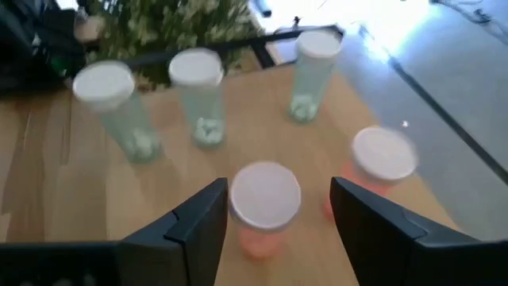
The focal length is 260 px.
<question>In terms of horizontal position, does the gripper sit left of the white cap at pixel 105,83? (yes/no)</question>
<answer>No</answer>
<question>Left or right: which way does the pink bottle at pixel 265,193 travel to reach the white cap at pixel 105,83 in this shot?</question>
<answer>left</answer>
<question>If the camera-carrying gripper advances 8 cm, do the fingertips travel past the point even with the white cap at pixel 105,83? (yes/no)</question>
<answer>Yes</answer>
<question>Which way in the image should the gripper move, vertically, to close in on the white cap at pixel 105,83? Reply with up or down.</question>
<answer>up</answer>
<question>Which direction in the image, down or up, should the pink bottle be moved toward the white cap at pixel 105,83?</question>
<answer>up</answer>
